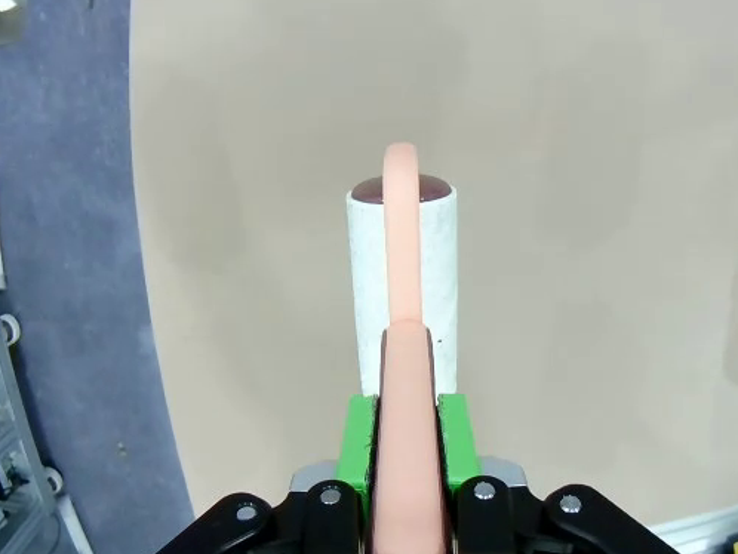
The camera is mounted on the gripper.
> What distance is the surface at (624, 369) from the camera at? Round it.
around 40 centimeters
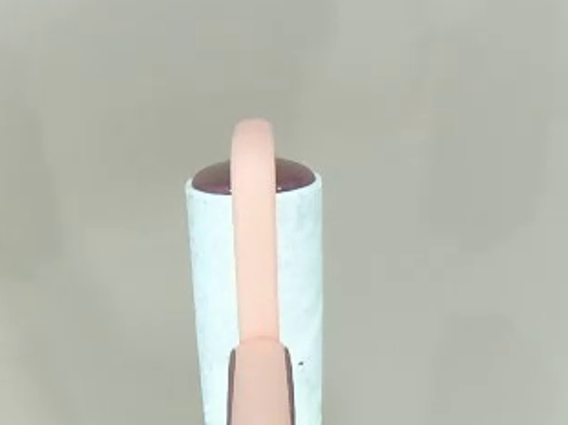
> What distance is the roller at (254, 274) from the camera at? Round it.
around 18 centimeters
